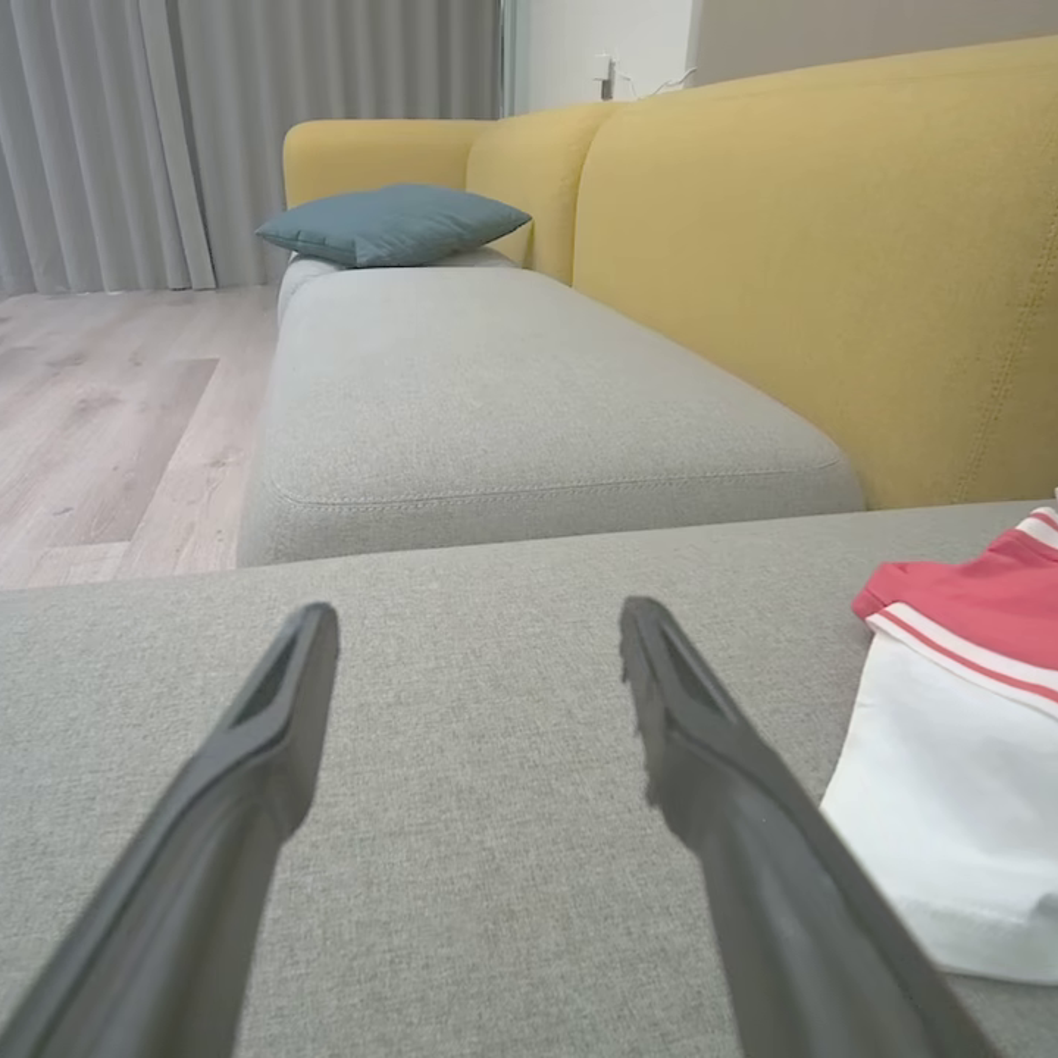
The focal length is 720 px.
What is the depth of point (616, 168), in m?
1.281
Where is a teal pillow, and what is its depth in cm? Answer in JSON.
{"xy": [398, 225], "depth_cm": 154.8}
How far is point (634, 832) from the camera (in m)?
0.229
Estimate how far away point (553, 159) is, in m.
1.580
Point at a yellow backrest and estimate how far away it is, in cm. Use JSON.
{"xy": [974, 240], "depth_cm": 56.5}
